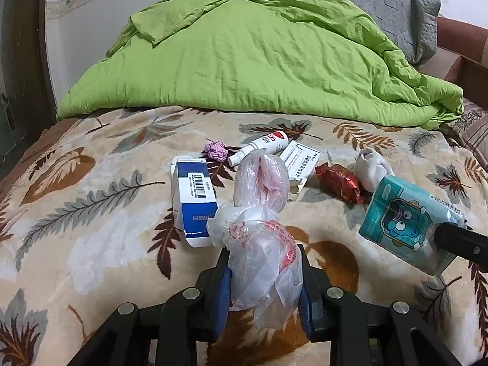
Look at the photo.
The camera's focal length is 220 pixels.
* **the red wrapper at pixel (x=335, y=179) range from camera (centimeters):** 26
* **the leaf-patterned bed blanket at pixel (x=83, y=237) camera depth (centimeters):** 18
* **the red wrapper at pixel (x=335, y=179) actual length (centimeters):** 7
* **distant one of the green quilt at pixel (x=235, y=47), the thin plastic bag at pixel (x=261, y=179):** green quilt
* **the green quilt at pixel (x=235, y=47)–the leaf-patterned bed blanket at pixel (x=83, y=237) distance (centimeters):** 51
